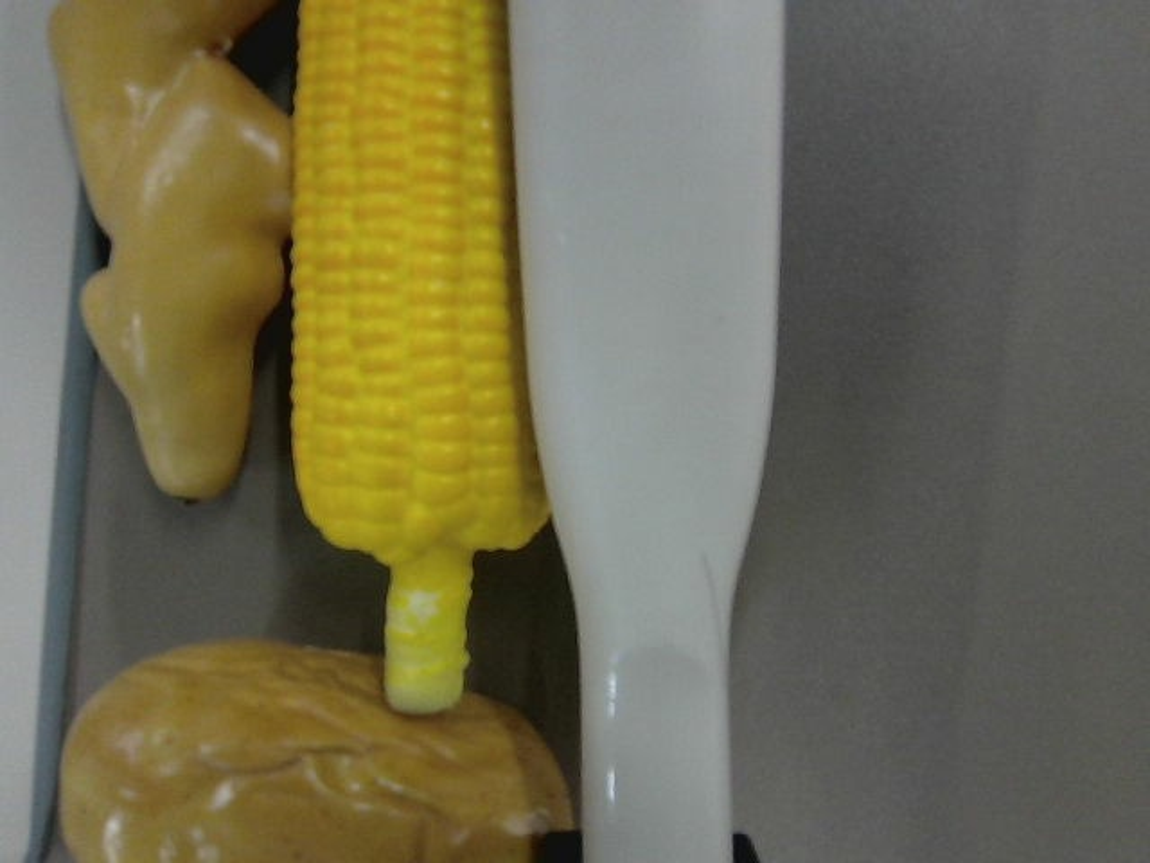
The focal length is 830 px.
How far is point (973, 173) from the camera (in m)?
0.172
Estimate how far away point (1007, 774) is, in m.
0.184
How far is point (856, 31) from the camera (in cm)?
17.0
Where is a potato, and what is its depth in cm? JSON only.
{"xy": [225, 750], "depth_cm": 13.6}
